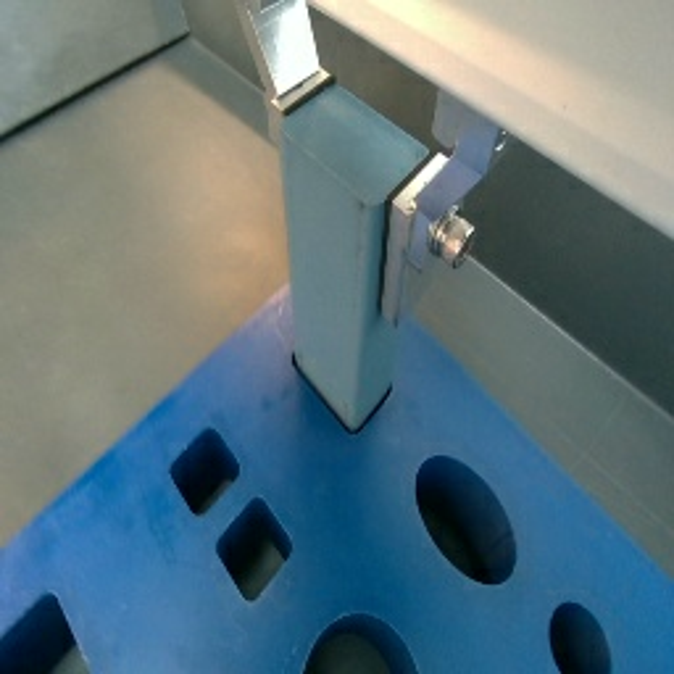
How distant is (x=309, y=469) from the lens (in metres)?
0.17

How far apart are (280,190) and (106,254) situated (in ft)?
0.42

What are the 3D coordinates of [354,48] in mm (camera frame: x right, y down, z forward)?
(19, -164, 310)

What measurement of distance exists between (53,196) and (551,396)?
0.36 metres

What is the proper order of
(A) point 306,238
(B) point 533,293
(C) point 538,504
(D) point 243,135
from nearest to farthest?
(A) point 306,238, (C) point 538,504, (B) point 533,293, (D) point 243,135

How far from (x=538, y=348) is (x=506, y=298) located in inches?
1.35

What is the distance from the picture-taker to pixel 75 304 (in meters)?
0.26

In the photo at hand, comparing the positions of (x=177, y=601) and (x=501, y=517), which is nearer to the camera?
(x=177, y=601)

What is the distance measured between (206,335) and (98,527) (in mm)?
115

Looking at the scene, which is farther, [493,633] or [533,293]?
[533,293]

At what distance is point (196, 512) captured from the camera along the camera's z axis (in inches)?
8.08

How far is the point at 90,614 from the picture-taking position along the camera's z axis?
14.5 centimetres

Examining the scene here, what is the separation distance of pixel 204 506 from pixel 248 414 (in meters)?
0.05

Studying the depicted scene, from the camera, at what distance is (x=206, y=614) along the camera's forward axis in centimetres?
14.7

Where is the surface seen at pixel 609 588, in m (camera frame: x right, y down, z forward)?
(0.110, 0.074, 0.159)

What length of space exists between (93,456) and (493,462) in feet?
0.67

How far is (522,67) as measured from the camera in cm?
7.0

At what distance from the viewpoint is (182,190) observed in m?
0.31

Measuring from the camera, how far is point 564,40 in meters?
0.06

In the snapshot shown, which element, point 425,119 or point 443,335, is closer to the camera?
point 443,335

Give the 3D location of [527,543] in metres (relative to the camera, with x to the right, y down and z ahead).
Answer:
(0.080, 0.063, 0.165)

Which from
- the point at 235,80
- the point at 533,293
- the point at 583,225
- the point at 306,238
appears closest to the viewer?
the point at 306,238

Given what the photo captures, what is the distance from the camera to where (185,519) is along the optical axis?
0.16m
